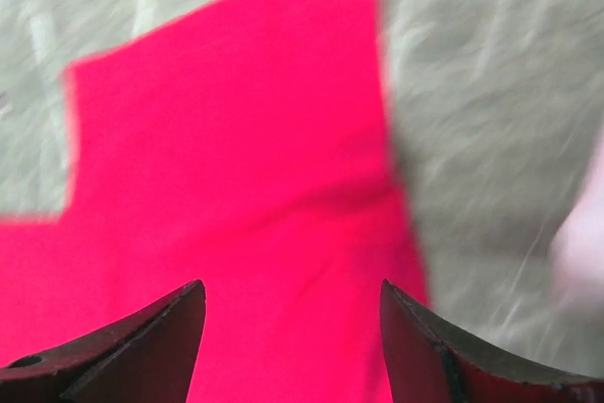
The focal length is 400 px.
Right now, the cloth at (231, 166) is 107 mm from the gripper tips.
